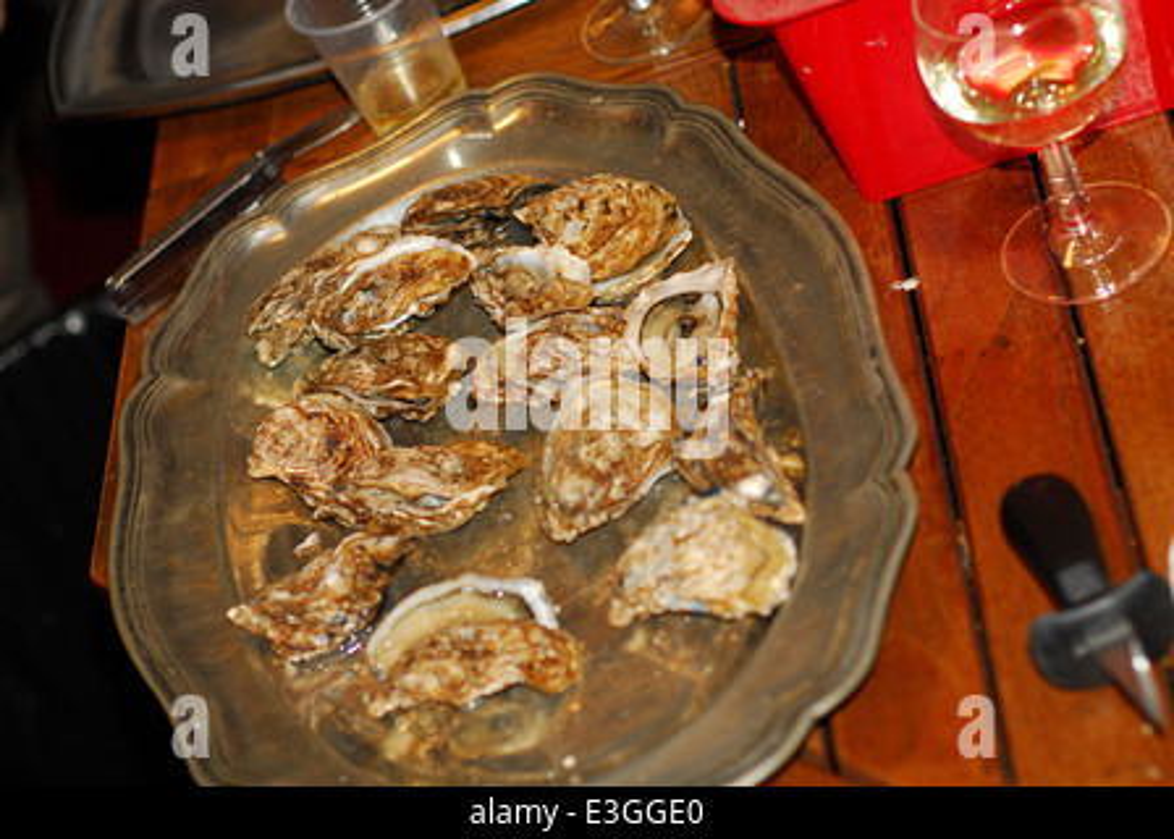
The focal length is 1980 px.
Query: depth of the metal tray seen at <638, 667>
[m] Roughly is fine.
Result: 0.91 meters
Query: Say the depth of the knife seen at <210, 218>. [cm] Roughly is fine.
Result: 118 centimeters
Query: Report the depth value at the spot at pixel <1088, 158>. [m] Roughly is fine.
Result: 1.00 meters
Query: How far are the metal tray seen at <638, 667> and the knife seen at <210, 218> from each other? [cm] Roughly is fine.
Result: 43 centimeters
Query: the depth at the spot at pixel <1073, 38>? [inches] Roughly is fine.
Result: 36 inches
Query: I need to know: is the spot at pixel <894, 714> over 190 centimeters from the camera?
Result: no
